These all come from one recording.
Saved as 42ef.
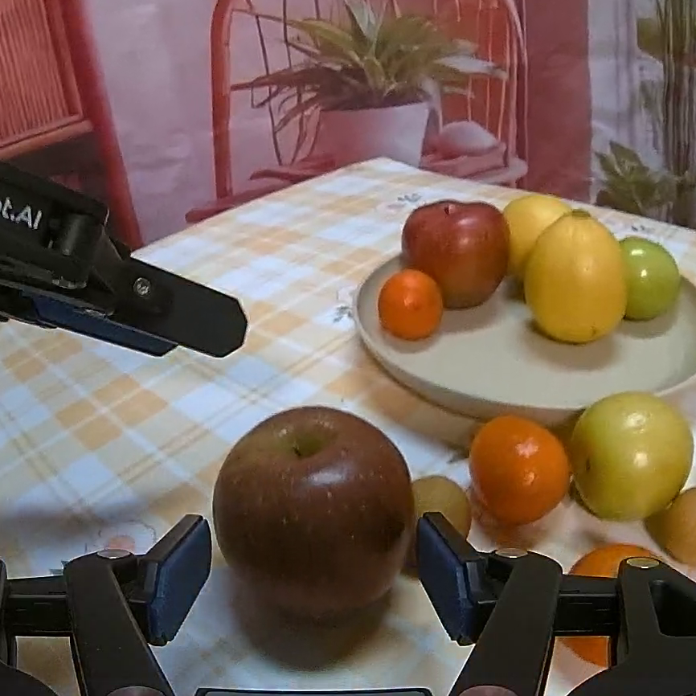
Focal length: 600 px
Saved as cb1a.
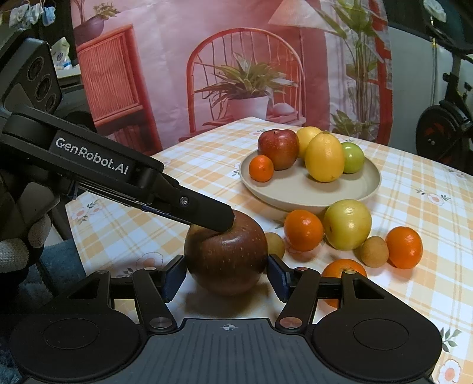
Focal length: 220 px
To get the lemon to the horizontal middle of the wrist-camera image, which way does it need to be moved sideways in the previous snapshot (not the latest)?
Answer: Left
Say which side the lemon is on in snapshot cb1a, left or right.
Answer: Right
